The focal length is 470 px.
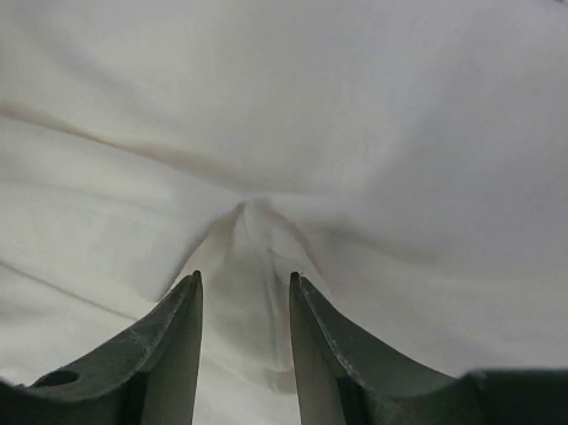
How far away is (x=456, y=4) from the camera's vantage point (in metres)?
0.141

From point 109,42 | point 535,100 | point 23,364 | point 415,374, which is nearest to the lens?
point 415,374

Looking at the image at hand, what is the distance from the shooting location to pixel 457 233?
0.502ft

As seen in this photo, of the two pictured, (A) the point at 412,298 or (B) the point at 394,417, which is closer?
(B) the point at 394,417

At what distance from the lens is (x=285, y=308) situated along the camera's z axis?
17.0 cm

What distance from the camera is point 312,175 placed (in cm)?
15.9

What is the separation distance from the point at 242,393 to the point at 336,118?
0.109m

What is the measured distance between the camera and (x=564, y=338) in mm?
150

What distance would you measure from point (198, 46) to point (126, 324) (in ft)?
0.370

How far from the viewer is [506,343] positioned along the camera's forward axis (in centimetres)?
15.5

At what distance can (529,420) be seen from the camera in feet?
0.109

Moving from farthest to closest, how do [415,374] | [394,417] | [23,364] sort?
1. [23,364]
2. [415,374]
3. [394,417]

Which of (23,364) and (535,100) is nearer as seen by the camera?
(535,100)

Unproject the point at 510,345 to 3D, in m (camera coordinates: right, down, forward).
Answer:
(0.072, 0.043, 0.155)

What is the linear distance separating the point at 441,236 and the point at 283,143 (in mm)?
59

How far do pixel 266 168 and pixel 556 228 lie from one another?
3.57 inches

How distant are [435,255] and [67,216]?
136 millimetres

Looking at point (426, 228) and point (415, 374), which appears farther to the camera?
point (426, 228)

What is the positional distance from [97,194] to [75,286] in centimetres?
4.3

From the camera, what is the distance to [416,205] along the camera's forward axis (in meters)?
0.154

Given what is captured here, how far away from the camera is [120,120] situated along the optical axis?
167mm

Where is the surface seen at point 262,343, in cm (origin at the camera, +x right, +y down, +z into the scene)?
(-0.8, 4.8, 17.4)

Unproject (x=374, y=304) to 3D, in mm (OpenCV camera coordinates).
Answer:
(31, 32, 164)
